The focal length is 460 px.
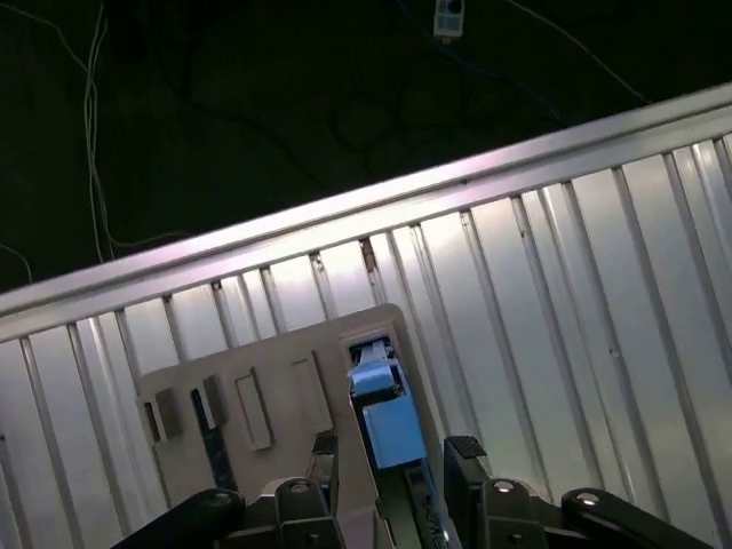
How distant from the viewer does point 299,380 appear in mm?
331

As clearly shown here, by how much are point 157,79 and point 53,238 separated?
51.7 cm

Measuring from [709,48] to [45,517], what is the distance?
1.62 meters

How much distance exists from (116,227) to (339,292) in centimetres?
109.3

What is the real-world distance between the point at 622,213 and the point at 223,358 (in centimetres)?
32.2

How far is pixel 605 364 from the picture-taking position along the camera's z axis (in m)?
0.34

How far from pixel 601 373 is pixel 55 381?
0.42m

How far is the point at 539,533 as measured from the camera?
3.61 inches

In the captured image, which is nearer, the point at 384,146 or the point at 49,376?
the point at 49,376

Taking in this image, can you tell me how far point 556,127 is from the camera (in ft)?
3.86

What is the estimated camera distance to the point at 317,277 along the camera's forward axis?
353mm

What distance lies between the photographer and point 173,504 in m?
0.34

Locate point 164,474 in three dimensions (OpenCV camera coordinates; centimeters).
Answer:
(-15.2, 14.7, 34.3)

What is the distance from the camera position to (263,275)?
13.96 inches

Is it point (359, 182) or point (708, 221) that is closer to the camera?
point (708, 221)

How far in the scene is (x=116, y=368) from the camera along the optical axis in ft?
1.15

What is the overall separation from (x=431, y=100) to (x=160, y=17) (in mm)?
764

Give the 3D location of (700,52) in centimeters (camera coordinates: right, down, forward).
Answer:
(87.8, -59.8, 117.0)

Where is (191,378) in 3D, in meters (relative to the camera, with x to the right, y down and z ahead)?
(-0.130, 0.073, 0.340)

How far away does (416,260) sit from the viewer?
34.7cm

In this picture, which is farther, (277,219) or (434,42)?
(434,42)
